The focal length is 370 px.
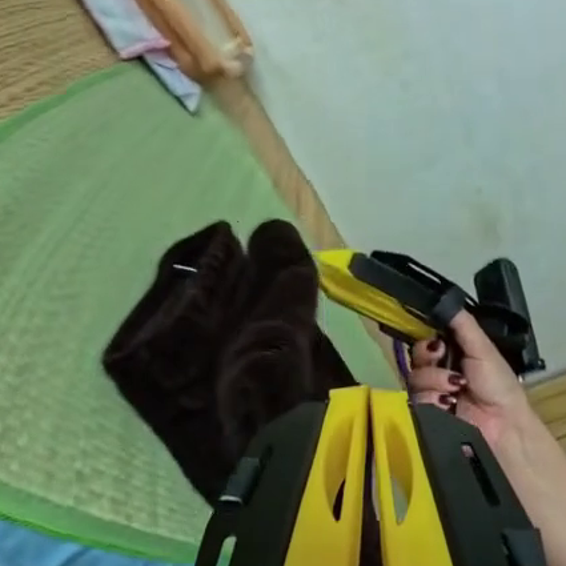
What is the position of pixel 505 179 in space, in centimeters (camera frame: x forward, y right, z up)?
(111.3, 70.3, 39.3)

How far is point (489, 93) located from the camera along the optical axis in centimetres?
94.9

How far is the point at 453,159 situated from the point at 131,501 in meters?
1.21

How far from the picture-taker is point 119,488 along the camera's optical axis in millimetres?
218

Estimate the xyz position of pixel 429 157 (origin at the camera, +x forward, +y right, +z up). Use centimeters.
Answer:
(110.2, 42.5, 40.9)

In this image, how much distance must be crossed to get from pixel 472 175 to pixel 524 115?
0.851ft

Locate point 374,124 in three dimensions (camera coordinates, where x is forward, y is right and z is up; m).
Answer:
(1.059, 0.241, 0.473)

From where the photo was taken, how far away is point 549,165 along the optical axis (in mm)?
1059

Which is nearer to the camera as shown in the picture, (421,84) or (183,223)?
(183,223)

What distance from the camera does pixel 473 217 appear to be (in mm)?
1215

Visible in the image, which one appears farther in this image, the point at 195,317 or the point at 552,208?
the point at 552,208

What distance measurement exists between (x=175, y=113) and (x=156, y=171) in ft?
0.54

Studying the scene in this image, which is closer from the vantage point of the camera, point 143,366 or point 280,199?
point 143,366

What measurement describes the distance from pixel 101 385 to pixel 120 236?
15.5 cm

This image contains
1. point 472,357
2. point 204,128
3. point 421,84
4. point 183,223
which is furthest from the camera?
point 421,84

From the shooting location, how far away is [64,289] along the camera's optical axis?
27.3 centimetres

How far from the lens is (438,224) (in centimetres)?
124.4

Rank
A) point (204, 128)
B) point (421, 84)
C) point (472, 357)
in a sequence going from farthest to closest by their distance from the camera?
point (421, 84), point (204, 128), point (472, 357)

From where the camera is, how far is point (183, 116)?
0.60 m

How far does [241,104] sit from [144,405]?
812 millimetres

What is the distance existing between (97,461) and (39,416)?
0.05m

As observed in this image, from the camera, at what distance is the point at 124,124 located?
44.5 cm

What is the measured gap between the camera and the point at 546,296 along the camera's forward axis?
1409 mm
